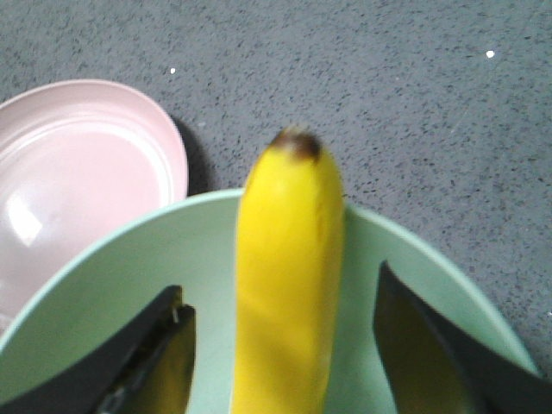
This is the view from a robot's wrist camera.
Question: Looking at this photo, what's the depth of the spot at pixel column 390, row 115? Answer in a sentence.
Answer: The camera sees the spot at pixel column 390, row 115 at a depth of 30.2cm.

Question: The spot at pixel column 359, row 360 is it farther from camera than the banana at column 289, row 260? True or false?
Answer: true

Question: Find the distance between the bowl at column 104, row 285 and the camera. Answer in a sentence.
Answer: From where the picture was taken, the bowl at column 104, row 285 is about 18.6cm away.

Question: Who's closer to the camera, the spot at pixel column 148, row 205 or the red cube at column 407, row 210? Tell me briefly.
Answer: The camera can't see the red cube from here.

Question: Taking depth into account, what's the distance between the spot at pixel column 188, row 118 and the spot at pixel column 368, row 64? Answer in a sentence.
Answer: The distance from the spot at pixel column 188, row 118 to the spot at pixel column 368, row 64 is 14.4cm.

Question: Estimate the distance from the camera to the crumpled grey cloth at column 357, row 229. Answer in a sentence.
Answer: I can't find the crumpled grey cloth in this picture.

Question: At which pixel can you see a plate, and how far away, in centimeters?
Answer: column 78, row 165, 31.1cm

